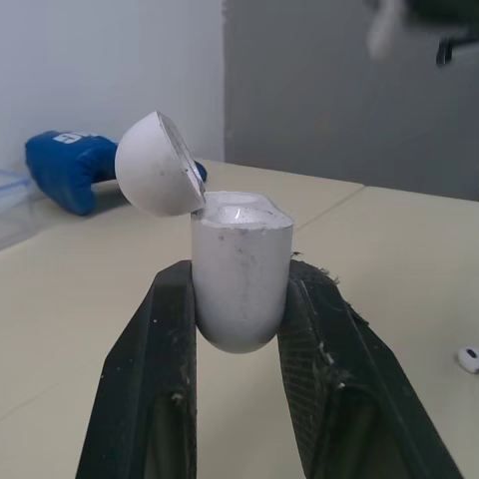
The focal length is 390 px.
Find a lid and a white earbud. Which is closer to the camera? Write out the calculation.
Lid: pixel (159, 179), depth ≈ 7.3 cm
White earbud: pixel (474, 359), depth ≈ 23.8 cm
Comparison: 7.3 < 23.8
Answer: lid
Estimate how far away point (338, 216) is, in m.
0.49
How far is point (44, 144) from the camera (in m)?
0.53
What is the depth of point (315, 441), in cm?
6.5
